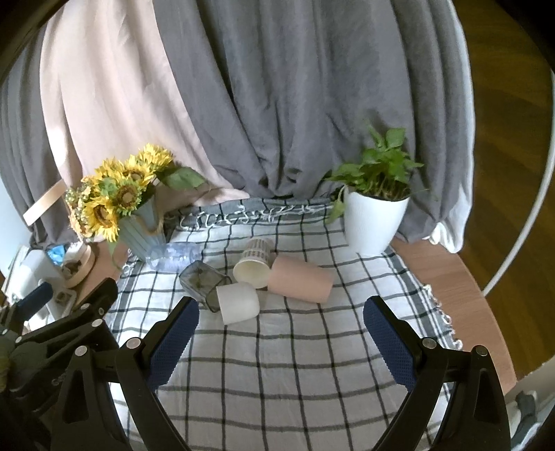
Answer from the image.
Operator: What's the distance from my viewpoint to the white plant pot in mm?
Robot: 383mm
Operator: I need the width of the white cup @ (x=239, y=302). Report lengths in mm.
Robot: 64mm
Operator: Estimate how far from the lens the pink cup @ (x=302, y=279) is. Report lengths in mm.
Robot: 352mm
